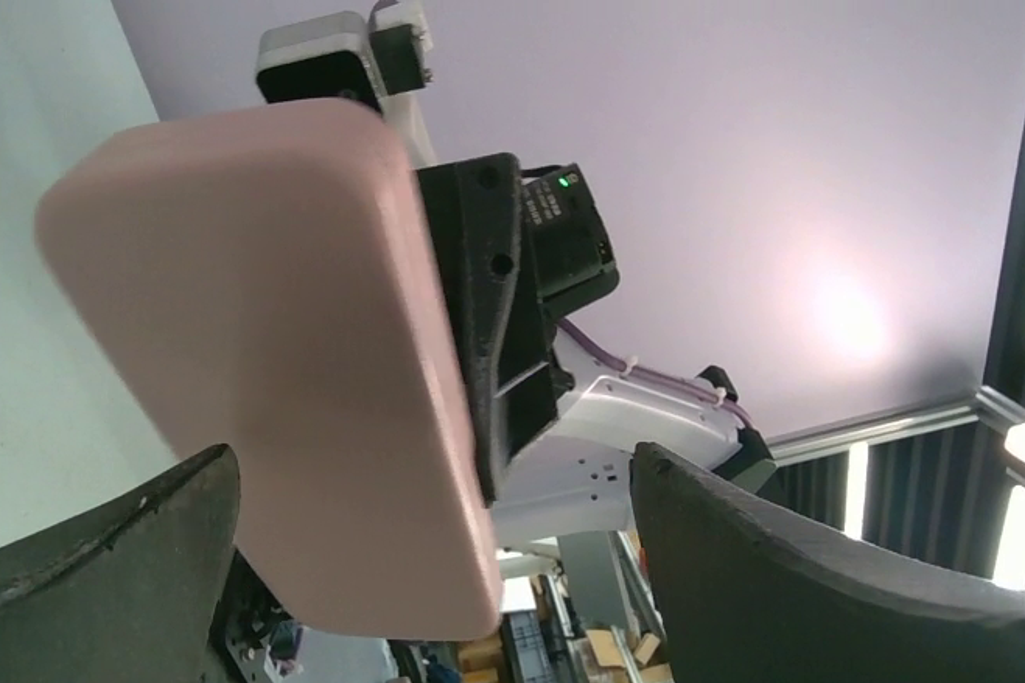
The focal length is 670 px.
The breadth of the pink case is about 7.0 centimeters.
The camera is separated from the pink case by 11.7 centimeters.
